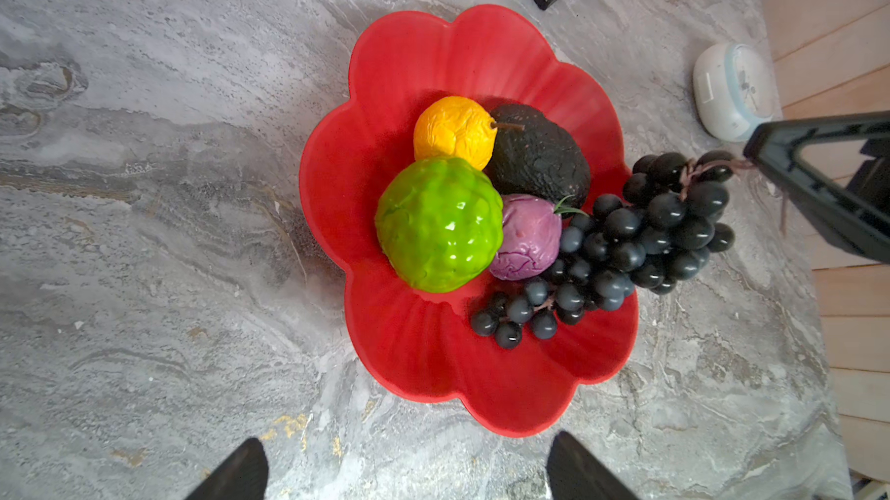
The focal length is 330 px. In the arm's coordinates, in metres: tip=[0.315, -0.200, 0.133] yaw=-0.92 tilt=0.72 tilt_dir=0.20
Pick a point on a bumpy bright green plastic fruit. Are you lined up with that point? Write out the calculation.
Bumpy bright green plastic fruit: at (437, 221)
Spot straight below the gripper: (333, 384)
Offset right in the image ~ 0.039 m
Offset up in the image ~ 0.083 m
Image right, in the arm's axes = (cos(yaw), sin(yaw)) = (cos(-0.92), sin(-0.92)) = (0.606, -0.796)
Image up, in the arm's axes = (-sin(yaw), cos(yaw)) = (0.796, 0.606)
Move = offset right * image right + offset up * image up = 0.039 * (0.606, -0.796) + 0.083 * (0.796, 0.606) = (0.090, 0.019) m
Target = tip + move = (0.315, -0.200) + (0.090, 0.019) = (0.405, -0.181) m
Length of the move = sqrt(0.090**2 + 0.019**2) = 0.092 m
Lined up (within 0.02 m)? 0.092 >= 0.02, so no
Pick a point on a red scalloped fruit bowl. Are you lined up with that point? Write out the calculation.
Red scalloped fruit bowl: at (421, 58)
Spot straight below the gripper: (333, 384)
Offset right in the image ~ 0.043 m
Offset up in the image ~ 0.190 m
Image right, in the arm's axes = (cos(yaw), sin(yaw)) = (cos(-0.92), sin(-0.92)) = (0.606, -0.796)
Image up, in the arm's axes = (-sin(yaw), cos(yaw)) = (0.796, 0.606)
Move = offset right * image right + offset up * image up = 0.043 * (0.606, -0.796) + 0.190 * (0.796, 0.606) = (0.177, 0.081) m
Target = tip + move = (0.315, -0.200) + (0.177, 0.081) = (0.492, -0.119) m
Length of the move = sqrt(0.177**2 + 0.081**2) = 0.195 m
Lined up (within 0.02 m)? 0.195 >= 0.02, so no
